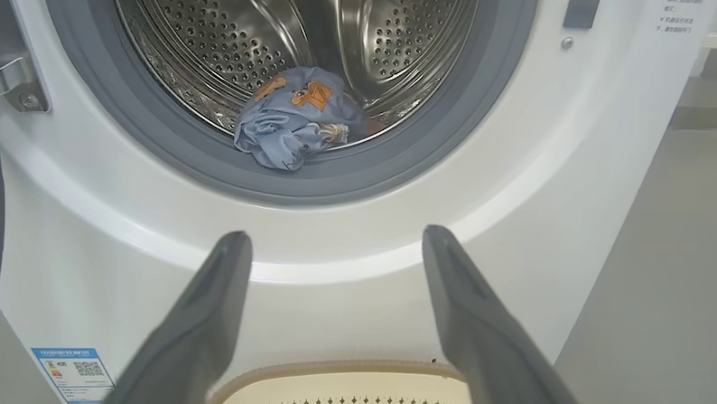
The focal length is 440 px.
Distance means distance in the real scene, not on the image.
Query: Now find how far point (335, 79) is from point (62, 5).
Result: Best guess: 260 mm.
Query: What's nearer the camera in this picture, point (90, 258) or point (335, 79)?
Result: Going with point (90, 258).
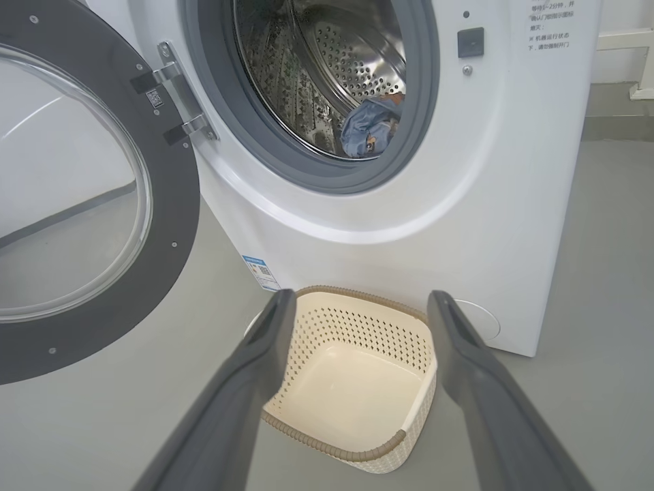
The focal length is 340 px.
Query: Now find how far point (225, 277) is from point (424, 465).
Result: Best guess: 617 mm.
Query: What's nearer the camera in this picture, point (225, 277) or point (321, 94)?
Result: Going with point (321, 94).
